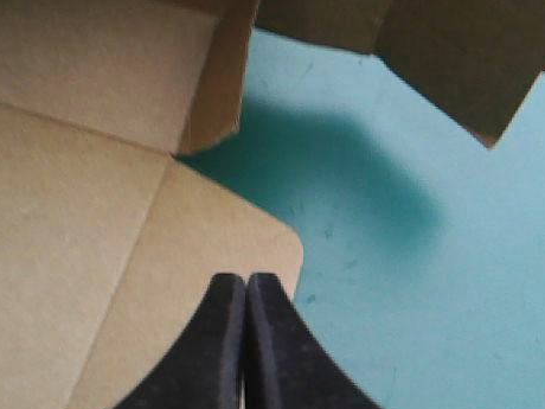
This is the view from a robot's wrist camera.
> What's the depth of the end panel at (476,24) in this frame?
The end panel at (476,24) sits about 11.0 inches away.
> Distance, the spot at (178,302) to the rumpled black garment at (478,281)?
I don't see any rumpled black garment in this image.
